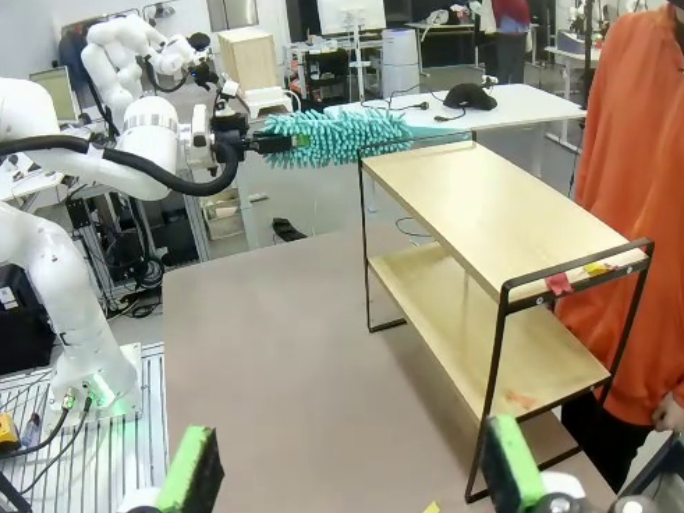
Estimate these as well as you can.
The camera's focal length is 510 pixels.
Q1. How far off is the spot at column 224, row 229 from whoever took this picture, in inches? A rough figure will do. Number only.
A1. 107

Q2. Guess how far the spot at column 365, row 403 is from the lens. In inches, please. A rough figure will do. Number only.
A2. 31

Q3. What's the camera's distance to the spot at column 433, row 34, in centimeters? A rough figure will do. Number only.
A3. 546

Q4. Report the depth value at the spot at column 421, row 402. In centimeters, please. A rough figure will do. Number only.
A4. 76

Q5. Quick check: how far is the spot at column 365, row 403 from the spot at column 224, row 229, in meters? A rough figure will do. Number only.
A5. 2.09

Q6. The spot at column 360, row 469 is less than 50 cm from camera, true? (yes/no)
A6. No

